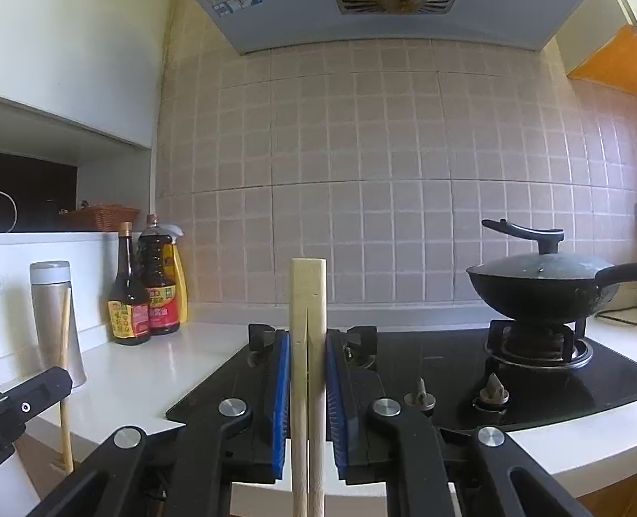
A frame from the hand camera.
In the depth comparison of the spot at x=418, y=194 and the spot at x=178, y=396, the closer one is the spot at x=178, y=396.
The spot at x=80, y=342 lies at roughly 57.3 cm from the camera.
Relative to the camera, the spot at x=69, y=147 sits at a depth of 71.1 cm.
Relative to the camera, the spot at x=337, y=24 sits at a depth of 74.9 cm.
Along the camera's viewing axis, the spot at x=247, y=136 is 84.9 cm out.
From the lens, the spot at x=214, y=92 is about 85.4 cm away.
